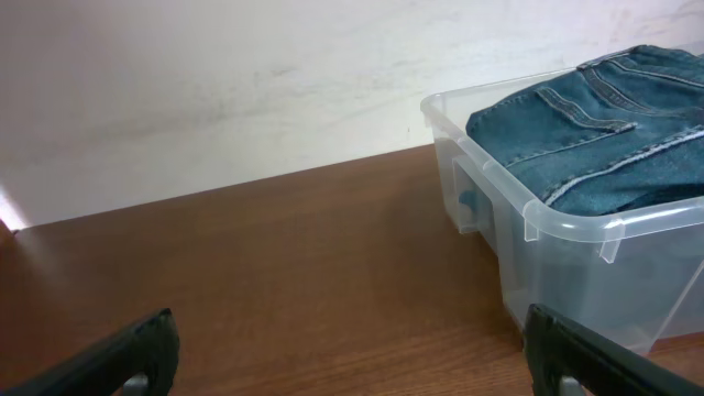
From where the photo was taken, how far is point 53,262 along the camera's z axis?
0.50 metres

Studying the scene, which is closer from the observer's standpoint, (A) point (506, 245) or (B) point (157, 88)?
(A) point (506, 245)

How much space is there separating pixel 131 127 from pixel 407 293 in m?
0.51

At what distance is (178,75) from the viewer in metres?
0.54

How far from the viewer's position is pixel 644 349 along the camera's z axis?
250 millimetres

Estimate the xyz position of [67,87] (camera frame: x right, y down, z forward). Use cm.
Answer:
(-42.9, -16.7, 52.9)

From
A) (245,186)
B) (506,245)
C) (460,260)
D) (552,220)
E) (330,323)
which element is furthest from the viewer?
(245,186)

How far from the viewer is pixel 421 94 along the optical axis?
59.6 centimetres

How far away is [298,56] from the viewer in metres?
0.55

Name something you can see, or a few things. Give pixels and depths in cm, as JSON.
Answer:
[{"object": "plain white wall", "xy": [221, 66], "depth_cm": 53.9}]

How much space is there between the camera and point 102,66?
0.52 meters

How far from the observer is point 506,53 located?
58.2cm

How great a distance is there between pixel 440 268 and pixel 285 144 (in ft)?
1.18

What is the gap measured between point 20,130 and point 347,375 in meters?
0.63

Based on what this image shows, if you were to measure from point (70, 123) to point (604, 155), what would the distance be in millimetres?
692

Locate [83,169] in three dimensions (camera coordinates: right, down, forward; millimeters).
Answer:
(-451, -48, 588)

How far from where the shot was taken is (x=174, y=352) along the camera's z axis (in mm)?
95

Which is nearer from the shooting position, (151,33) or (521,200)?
(521,200)
